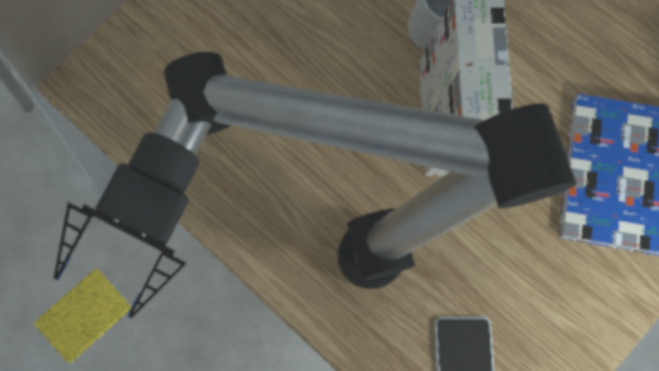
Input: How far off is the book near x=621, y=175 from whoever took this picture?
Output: around 1.30 metres
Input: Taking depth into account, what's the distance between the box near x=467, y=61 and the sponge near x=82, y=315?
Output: around 0.55 metres
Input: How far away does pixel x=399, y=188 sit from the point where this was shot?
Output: around 1.28 metres
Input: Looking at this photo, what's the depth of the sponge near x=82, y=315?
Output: around 0.91 metres
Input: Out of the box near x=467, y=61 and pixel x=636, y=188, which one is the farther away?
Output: pixel x=636, y=188
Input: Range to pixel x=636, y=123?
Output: around 1.32 metres
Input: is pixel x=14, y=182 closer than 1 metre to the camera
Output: no
